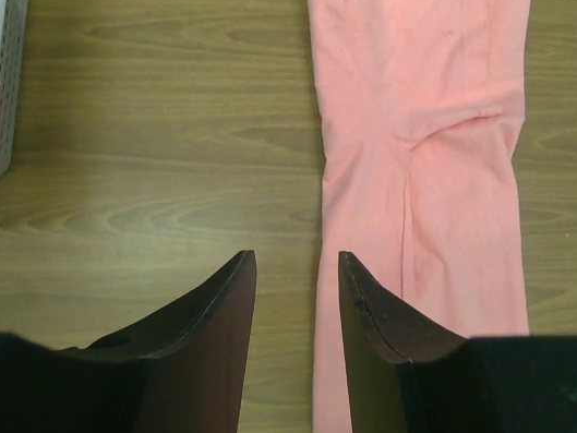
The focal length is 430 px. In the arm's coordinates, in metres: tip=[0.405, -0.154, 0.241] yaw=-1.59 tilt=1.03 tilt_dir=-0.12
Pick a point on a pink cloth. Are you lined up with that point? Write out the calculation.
Pink cloth: pixel (418, 22)
Going straight down, the gripper lands at: (264, 267)
Gap right in the image ≈ 0.140 m
Gap up in the image ≈ 0.229 m
Image right, in the arm's axes = (cos(yaw), sin(yaw)) = (cos(-1.59), sin(-1.59)) = (-0.019, -1.000)
Image up, in the arm's axes = (-sin(yaw), cos(yaw)) = (1.000, -0.019)
Move = gap right · image right + gap up · image up = 0.140 · (-0.019, -1.000) + 0.229 · (1.000, -0.019) = (0.226, -0.144) m
Goal = tip + move = (0.405, -0.154) + (0.226, -0.144) = (0.631, -0.298) m
Distance to move = √(0.226² + (-0.144)²) = 0.268 m
Lined up (within 0.02 m)? 0.268 ≥ 0.02, so no
